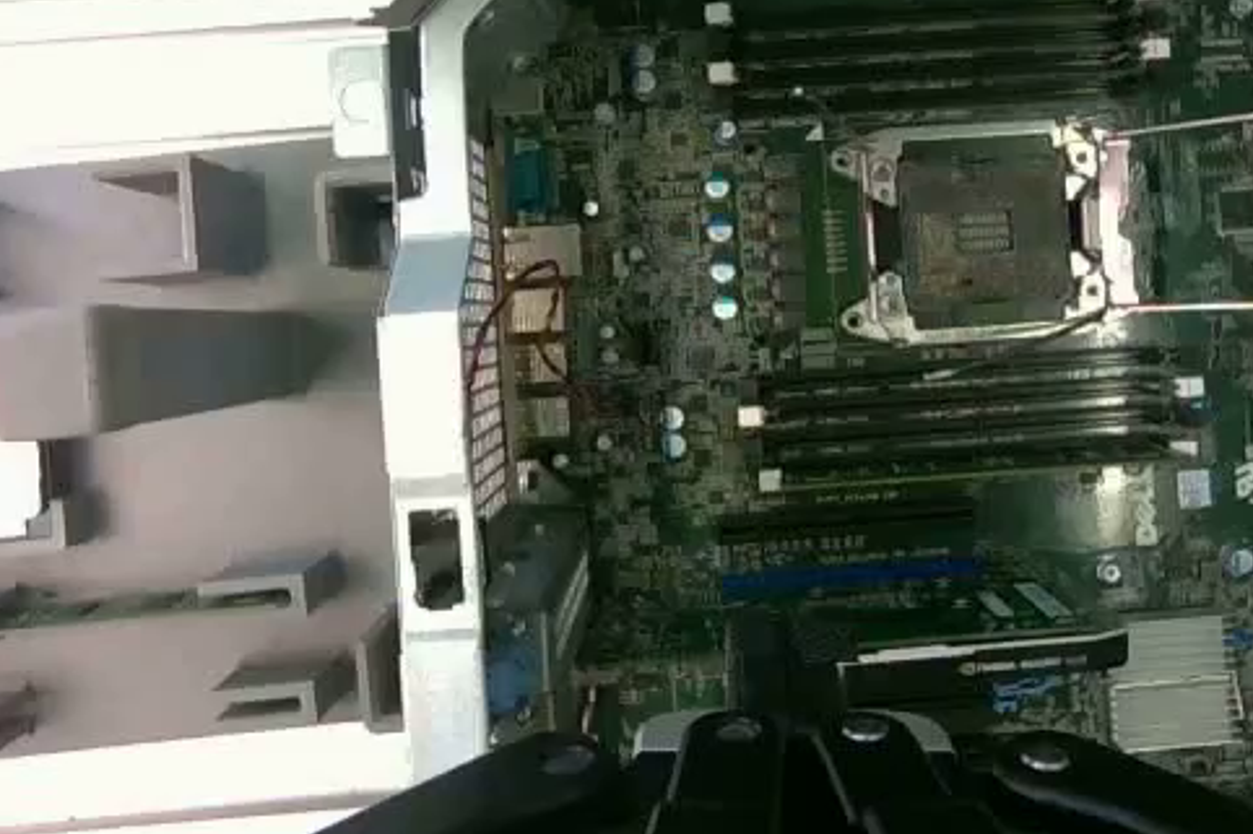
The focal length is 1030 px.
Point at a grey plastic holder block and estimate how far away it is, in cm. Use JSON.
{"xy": [310, 578], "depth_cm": 34.8}
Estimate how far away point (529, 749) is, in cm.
10.4
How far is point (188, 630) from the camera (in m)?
0.362
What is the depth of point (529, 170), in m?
0.353
